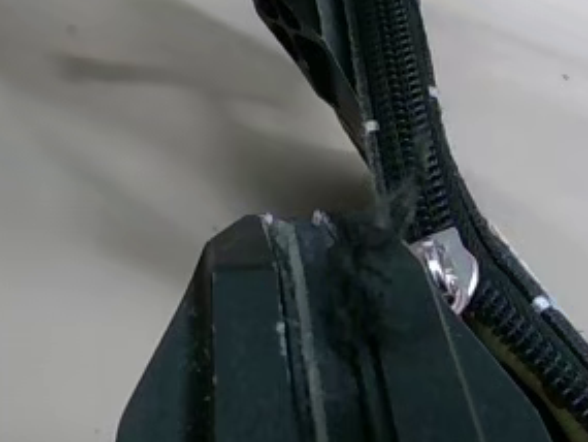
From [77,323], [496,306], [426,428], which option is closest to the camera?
[426,428]

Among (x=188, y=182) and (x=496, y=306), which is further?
(x=188, y=182)

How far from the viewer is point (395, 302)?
2.94 inches

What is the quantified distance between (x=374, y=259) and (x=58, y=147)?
15.6 cm

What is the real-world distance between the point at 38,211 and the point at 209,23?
10.6cm

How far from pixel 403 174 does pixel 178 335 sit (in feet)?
0.159

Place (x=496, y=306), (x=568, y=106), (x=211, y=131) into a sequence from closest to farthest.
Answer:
(x=496, y=306) → (x=211, y=131) → (x=568, y=106)

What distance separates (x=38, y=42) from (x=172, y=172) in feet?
0.205

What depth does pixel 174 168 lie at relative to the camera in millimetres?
228

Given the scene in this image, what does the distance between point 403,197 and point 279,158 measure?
140 mm

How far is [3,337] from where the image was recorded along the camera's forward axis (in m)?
0.177

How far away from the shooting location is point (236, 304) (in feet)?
0.239

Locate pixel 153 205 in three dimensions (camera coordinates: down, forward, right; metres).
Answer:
(-0.004, 0.217, -0.038)

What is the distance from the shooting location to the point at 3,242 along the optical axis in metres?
0.192

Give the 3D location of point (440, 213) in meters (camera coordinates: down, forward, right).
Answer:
(-0.001, 0.106, 0.018)

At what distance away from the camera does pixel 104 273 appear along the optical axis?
197 mm

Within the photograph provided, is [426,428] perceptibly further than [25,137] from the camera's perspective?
No

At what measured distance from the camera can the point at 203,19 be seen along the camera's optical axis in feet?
0.906

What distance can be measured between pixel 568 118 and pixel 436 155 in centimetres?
23.5

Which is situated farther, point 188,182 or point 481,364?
point 188,182

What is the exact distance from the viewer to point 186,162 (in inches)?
9.10

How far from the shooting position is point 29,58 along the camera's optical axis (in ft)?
0.772

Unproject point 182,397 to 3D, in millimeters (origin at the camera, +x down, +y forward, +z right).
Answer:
(14, 67, -9)
